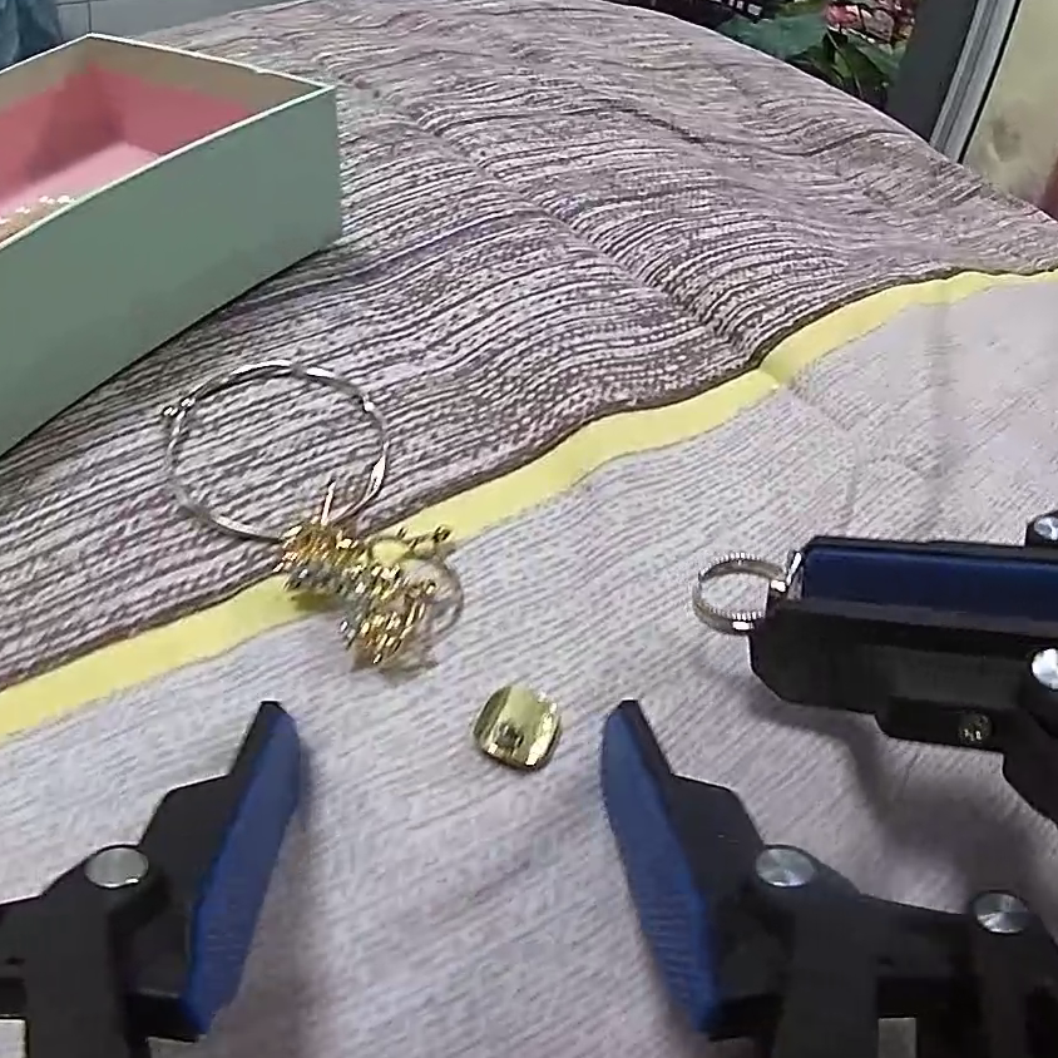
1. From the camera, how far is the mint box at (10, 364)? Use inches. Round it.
Roughly 6 in.
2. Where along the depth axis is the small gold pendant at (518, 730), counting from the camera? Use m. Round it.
I'd estimate 0.12 m.
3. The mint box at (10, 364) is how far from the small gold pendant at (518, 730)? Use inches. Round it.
The distance is about 5 in.
